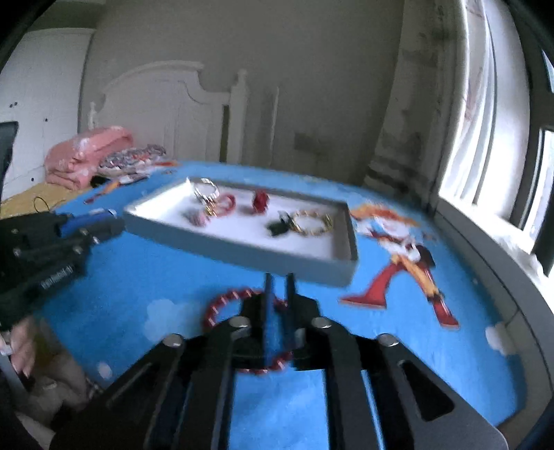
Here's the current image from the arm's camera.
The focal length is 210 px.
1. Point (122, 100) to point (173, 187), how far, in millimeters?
About 1410 mm
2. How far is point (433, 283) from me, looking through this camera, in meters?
About 0.220 m
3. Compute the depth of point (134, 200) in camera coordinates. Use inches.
About 13.4 in
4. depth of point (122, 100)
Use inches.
About 39.3 in
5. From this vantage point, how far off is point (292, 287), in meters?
About 0.105 m
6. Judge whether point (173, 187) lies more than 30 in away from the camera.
No
